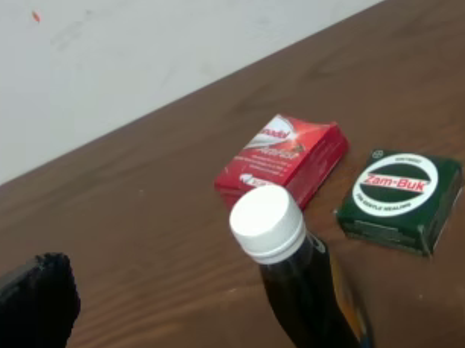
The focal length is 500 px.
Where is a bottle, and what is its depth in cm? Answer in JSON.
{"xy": [318, 312], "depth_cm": 22.3}
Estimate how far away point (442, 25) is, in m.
0.523
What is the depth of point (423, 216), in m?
0.294
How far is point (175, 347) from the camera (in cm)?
32.1
